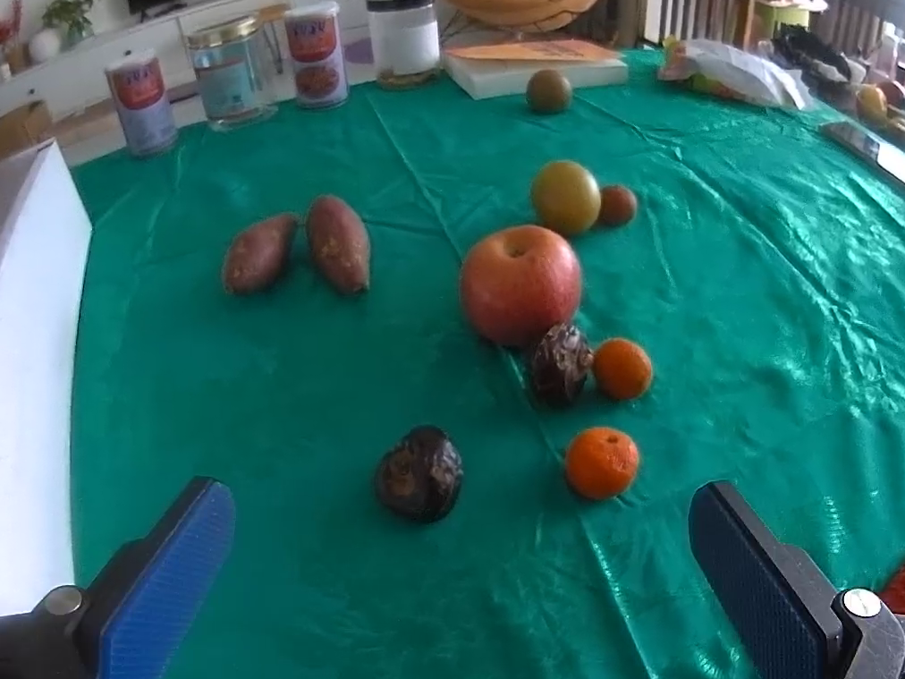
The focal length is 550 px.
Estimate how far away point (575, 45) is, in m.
0.670
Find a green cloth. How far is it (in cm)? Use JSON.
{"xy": [527, 651], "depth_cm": 19.1}
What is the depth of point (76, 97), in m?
2.221
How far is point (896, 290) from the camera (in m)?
0.330
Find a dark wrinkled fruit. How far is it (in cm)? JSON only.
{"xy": [418, 478], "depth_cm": 22.5}
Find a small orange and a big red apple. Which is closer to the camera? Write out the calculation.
Small orange: pixel (601, 462), depth ≈ 22.7 cm
Big red apple: pixel (521, 280), depth ≈ 27.7 cm
Comparison: 22.7 < 27.7
Answer: small orange
